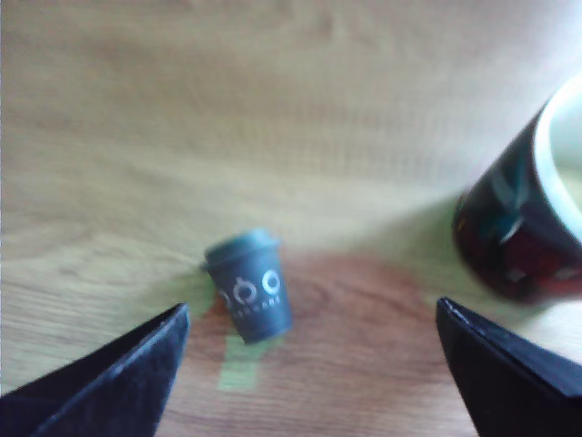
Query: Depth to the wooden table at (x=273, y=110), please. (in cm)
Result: 22.0cm from the camera.
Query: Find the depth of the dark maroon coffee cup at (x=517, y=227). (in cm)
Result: Its depth is about 15.1cm.
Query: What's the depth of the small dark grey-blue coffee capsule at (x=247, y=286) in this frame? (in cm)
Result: 15.7cm, roughly.
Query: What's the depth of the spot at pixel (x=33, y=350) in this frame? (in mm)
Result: That's 173mm.
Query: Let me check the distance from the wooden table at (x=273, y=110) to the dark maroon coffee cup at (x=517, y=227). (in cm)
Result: Best guess: 13.0cm.
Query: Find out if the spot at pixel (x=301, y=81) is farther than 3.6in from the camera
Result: yes
